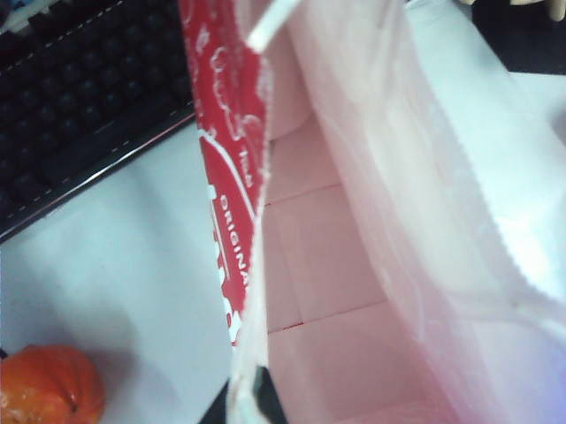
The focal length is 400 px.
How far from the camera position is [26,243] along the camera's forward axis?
13.20 inches

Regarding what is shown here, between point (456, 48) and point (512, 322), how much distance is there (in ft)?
0.793

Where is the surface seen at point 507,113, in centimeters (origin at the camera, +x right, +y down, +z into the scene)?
(19.0, -8.7, 35.4)

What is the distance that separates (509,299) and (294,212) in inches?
7.30

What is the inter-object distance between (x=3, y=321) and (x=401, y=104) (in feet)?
1.235

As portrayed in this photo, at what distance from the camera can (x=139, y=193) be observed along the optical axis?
1.125 feet

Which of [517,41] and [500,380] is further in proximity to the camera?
[517,41]

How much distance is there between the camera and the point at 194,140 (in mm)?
351

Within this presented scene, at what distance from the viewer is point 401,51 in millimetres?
361

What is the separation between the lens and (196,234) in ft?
1.100

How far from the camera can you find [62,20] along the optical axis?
332 millimetres

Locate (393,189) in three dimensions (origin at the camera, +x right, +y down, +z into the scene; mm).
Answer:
(86, -20, 336)

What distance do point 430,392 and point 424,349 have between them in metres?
0.031

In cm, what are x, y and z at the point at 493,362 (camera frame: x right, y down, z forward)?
(15.4, 11.4, 30.8)

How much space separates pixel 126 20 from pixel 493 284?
368 mm

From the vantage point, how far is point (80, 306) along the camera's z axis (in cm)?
32.4

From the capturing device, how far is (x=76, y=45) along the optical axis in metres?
0.328

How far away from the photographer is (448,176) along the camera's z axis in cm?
34.4

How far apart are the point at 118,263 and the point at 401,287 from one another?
23.2 centimetres
